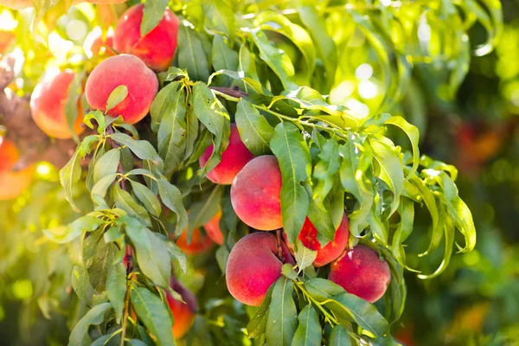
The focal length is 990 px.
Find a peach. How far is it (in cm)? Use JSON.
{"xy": [259, 194], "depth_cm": 97.1}
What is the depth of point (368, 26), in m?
1.269
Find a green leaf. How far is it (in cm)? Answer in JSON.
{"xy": [292, 176], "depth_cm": 93.1}
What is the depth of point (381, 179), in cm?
97.0
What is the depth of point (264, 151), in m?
0.999
